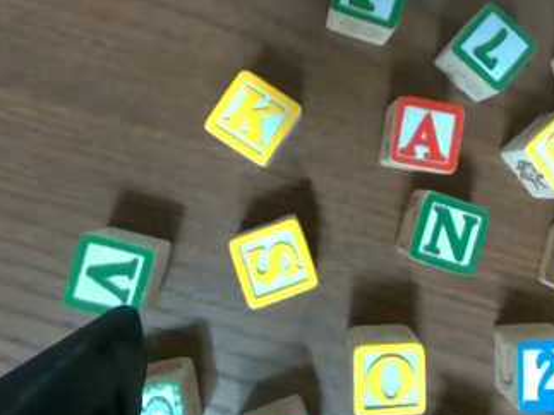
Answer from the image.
Would moving the gripper leftward in the image take it from the green-edged cube at (x=443, y=230) toward the yellow block at (x=252, y=119)? Answer in JSON.
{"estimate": "yes"}
Suppose a bug flipped the camera feed horizontally. Would the green-framed cube at (x=487, y=50) then show up to the left or right of the yellow block at (x=252, y=119)? Answer in JSON.
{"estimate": "left"}
If I push the green-framed cube at (x=487, y=50) from its left side, will it move toward the centre or away from the centre of the photo? Answer in JSON.
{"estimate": "away from the centre"}
Suppose the image is mirrored so that its top and bottom trade places. Is the green-edged cube at (x=443, y=230) then on the left or right side? Answer in JSON.
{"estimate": "right"}
